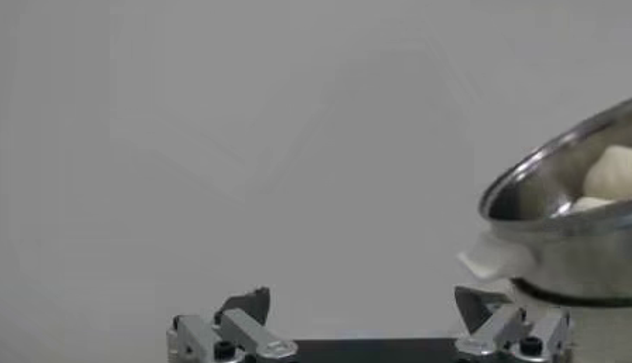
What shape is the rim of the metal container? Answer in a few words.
Round, seen as an oval.

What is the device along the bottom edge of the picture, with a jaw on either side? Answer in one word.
Gripper

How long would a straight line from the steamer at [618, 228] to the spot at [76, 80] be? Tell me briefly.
Just about 721 mm.

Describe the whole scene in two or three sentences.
A robot gripper with two open jaws is at the bottom of the picture, in front of a mostly plain grey background. At the right edge, a silver metal pot or steamer with a pale handle is partly in view, holding white rounded items that look like buns. Nothing is held between the jaws.

